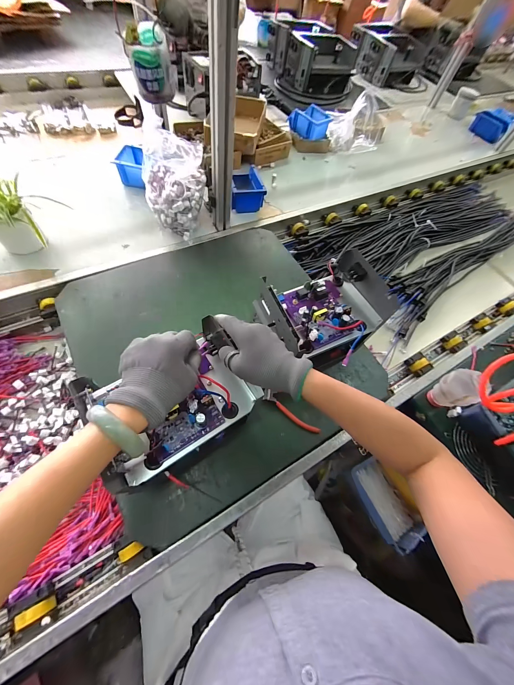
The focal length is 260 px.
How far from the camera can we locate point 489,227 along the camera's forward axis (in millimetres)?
1066

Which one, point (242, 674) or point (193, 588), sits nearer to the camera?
point (242, 674)

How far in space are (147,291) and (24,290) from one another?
27.7 cm

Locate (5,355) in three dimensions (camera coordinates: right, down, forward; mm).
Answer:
(-556, 28, 567)

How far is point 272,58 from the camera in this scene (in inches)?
51.95

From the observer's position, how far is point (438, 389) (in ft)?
1.745

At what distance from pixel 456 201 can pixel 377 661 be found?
4.734ft

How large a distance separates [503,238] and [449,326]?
0.431 m

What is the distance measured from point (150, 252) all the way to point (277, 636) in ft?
2.468

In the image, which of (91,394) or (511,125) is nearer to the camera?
(91,394)

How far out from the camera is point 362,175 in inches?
43.95

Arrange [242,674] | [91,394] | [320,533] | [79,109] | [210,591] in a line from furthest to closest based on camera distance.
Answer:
[79,109] > [320,533] > [210,591] > [91,394] > [242,674]

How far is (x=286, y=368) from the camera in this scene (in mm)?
318

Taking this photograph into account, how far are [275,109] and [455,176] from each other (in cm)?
85.5

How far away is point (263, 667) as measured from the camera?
0.643ft

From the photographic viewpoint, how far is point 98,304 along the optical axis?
1.963ft

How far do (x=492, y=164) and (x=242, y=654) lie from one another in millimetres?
1908

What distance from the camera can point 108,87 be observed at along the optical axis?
44.80 inches

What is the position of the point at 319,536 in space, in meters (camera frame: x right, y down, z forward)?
(0.127, 0.393, 0.518)

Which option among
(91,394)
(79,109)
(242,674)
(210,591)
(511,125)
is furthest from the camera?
(511,125)

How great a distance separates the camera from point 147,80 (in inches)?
15.47

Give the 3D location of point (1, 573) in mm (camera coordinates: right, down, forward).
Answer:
(-189, 171, 189)

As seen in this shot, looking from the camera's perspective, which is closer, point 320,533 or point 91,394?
point 91,394
